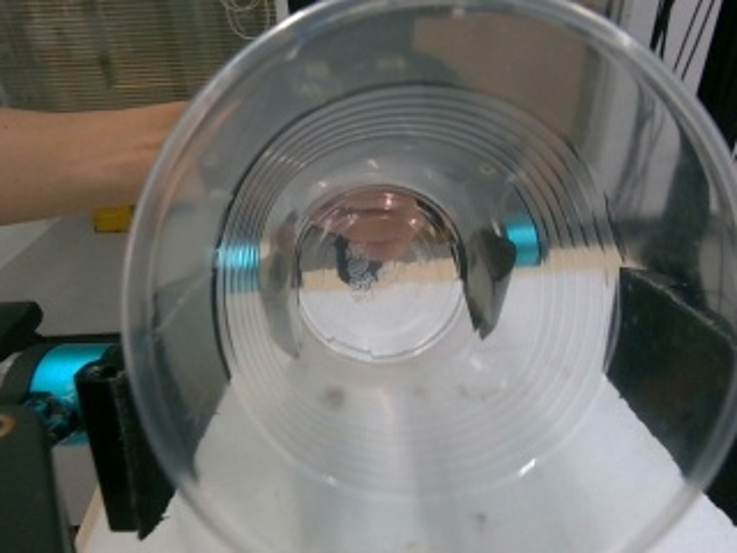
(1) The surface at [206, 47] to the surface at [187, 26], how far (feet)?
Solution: about 0.3 feet
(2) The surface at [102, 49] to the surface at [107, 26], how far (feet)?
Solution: about 0.3 feet
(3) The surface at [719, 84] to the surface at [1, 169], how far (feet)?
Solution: about 4.3 feet
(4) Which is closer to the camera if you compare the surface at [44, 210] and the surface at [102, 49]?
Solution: the surface at [44, 210]
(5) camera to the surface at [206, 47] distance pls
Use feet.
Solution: about 6.9 feet
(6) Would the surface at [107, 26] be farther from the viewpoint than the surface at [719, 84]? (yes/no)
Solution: yes
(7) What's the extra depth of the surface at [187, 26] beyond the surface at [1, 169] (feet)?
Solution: about 5.8 feet
